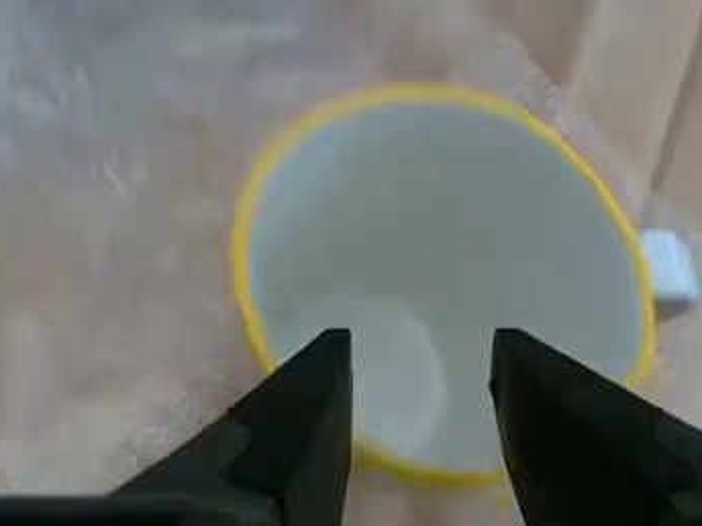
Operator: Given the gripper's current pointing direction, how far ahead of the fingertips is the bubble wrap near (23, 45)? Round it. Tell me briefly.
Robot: Roughly 15 centimeters ahead of the tips.
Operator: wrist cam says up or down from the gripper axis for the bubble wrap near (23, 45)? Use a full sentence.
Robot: Shift up, then it points at the bubble wrap near (23, 45).
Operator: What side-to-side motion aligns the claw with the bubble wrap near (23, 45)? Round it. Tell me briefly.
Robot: It comes to 14 centimeters to the left.
